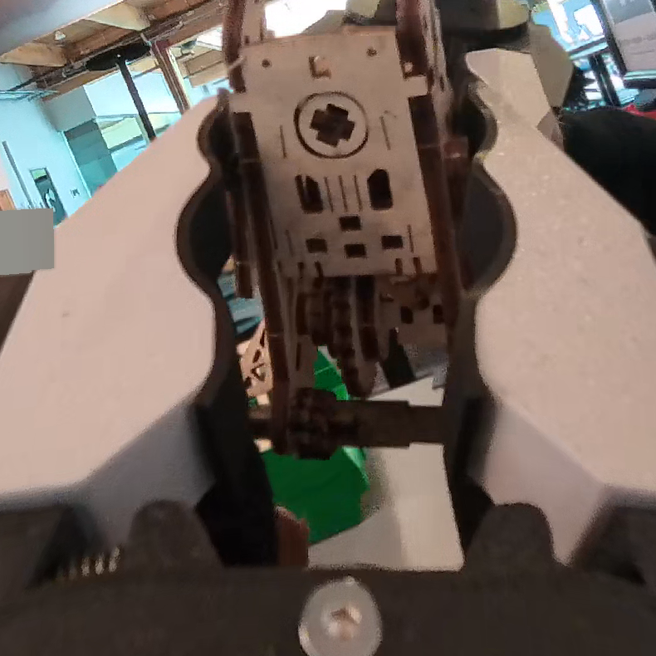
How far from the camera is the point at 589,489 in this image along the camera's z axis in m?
0.07

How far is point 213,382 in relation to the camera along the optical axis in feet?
0.25

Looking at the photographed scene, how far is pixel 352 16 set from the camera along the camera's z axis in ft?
0.82

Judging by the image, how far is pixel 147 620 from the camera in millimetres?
57

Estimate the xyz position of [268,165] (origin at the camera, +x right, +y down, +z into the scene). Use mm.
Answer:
(-11, -31, 118)

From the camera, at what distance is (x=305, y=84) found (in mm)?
109

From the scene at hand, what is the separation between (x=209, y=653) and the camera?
5.5 cm

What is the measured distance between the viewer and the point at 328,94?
0.11 meters

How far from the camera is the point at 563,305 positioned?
82 mm

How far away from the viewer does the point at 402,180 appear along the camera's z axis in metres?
0.12
